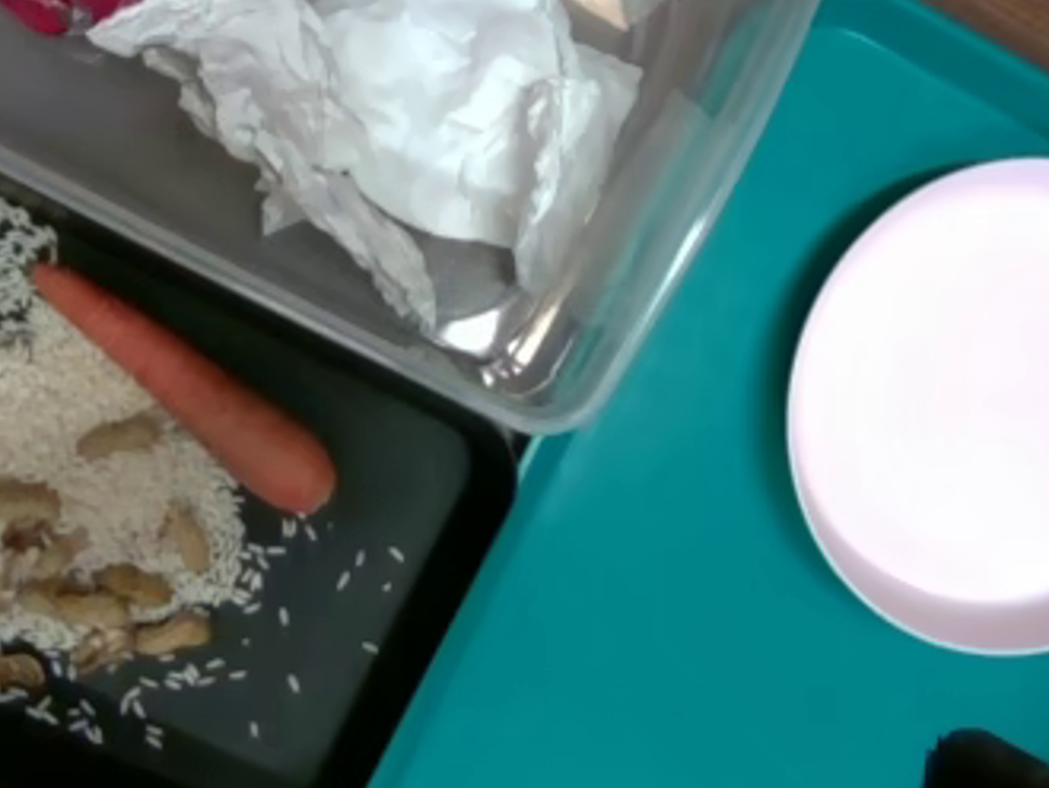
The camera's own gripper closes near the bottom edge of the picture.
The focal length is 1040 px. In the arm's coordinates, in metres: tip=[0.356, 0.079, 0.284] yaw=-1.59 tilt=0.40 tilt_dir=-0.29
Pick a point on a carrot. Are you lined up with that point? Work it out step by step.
Carrot: pixel (262, 446)
Where the gripper would land: (338, 439)
Offset right in the image ≈ -0.026 m
Offset up in the image ≈ 0.001 m
Image right, in the arm's axes = (cos(yaw), sin(yaw)) = (cos(-1.59), sin(-1.59)) = (-0.019, -1.000)
Image up, in the arm's axes = (-sin(yaw), cos(yaw)) = (1.000, -0.019)
Move = offset right * image right + offset up * image up = -0.026 * (-0.019, -1.000) + 0.001 * (1.000, -0.019) = (0.001, 0.026) m
Target = tip + move = (0.356, 0.079) + (0.001, 0.026) = (0.357, 0.105) m
Distance to move = sqrt(0.001^2 + 0.026^2) = 0.026 m
Lined up (within 0.02 m)? 0.026 >= 0.02, so no
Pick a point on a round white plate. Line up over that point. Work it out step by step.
Round white plate: pixel (1025, 373)
Where the gripper would land: (338, 439)
Offset right in the image ≈ 0.267 m
Offset up in the image ≈ 0.027 m
Image right, in the arm's axes = (cos(yaw), sin(yaw)) = (cos(-1.59), sin(-1.59)) = (-0.019, -1.000)
Image up, in the arm's axes = (-sin(yaw), cos(yaw)) = (1.000, -0.019)
Move = offset right * image right + offset up * image up = 0.267 * (-0.019, -1.000) + 0.027 * (1.000, -0.019) = (0.022, -0.268) m
Target = tip + move = (0.356, 0.079) + (0.022, -0.268) = (0.378, -0.189) m
Distance to move = sqrt(0.022^2 + (-0.268)^2) = 0.269 m
Already lined up (within 0.02 m)? 0.269 >= 0.02, so no
